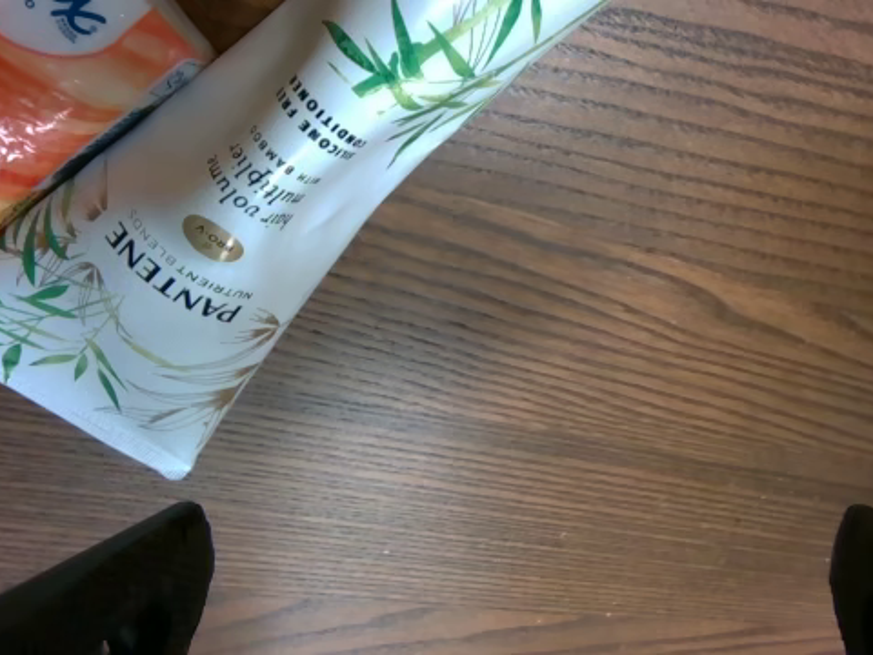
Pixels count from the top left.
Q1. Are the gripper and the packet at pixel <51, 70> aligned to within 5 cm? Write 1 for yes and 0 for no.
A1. 0

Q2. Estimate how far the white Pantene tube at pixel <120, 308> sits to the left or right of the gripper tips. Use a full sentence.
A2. The side offset from the fingertips to the white Pantene tube at pixel <120, 308> works out to 8.7 cm to the left.

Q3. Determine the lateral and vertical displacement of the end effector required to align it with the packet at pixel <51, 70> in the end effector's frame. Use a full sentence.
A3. In the gripper's own frame, pointing the fingers straight at the packet at pixel <51, 70> calls for a shift of 9.0 cm to the left and 6.7 cm up.

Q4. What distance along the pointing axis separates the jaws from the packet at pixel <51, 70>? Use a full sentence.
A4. The fingertips would come level with the packet at pixel <51, 70> after a forward move of 5.4 cm.

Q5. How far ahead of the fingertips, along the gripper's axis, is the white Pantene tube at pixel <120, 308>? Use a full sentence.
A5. Only counting the approach direction, the white Pantene tube at pixel <120, 308> is forward of the fingertip plane by 4.9 cm.

